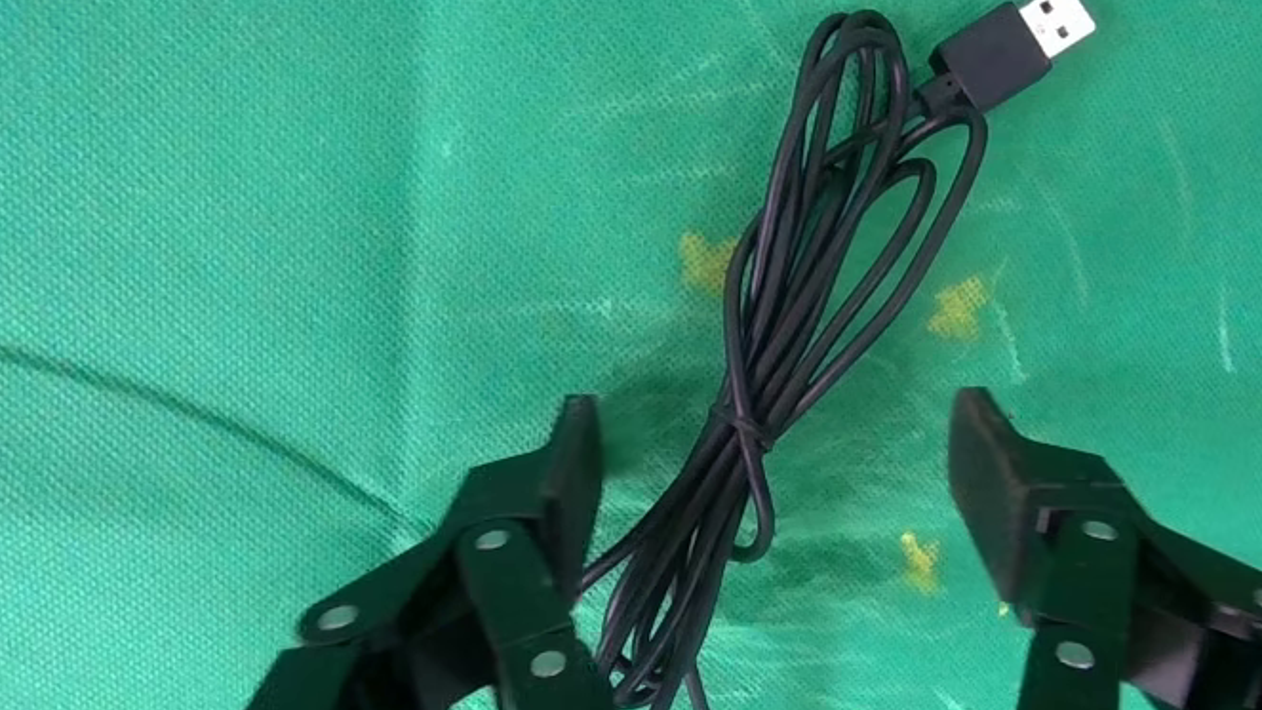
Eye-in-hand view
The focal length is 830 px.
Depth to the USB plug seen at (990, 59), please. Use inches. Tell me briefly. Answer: Roughly 6.4 inches from the viewpoint.
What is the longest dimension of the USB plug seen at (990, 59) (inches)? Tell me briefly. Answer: Approximately 1.5 inches.
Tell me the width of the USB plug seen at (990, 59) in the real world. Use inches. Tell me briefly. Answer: Approximately 0.6 inches.
